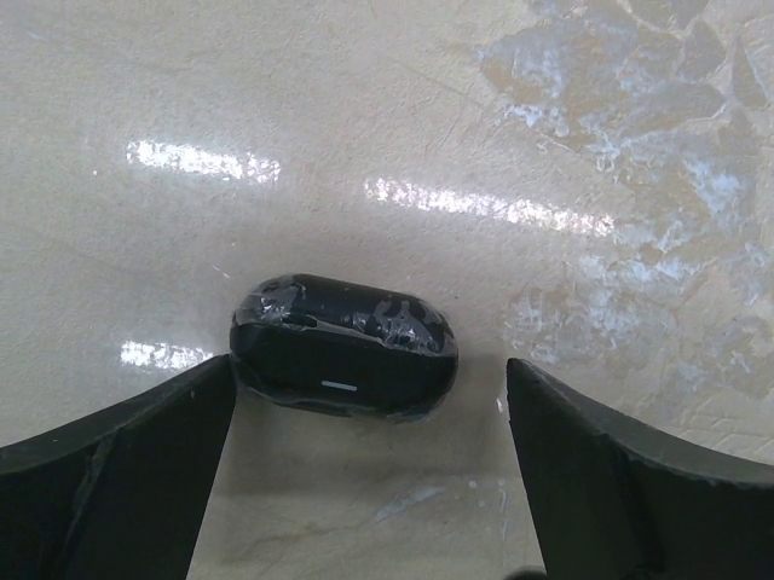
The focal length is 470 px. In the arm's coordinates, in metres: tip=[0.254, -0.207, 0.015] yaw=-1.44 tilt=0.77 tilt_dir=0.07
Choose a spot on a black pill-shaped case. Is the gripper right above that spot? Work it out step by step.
Black pill-shaped case: at (323, 344)
Where the gripper would land: (368, 371)
Error right in the picture ~ -0.013 m
Error up in the picture ~ 0.012 m
Picture right, in the arm's axes = (cos(yaw), sin(yaw)) = (cos(-1.44), sin(-1.44)) = (0.130, -0.991)
Picture up, in the arm's axes = (-sin(yaw), cos(yaw)) = (0.991, 0.130)
Move = error right * picture right + error up * picture up = -0.013 * (0.130, -0.991) + 0.012 * (0.991, 0.130) = (0.010, 0.014) m
New position = tip + move = (0.254, -0.207) + (0.010, 0.014) = (0.264, -0.193) m
Distance to move = sqrt(0.010**2 + 0.014**2) = 0.017 m
Lined up (within 0.02 m)? 0.017 < 0.02, so yes
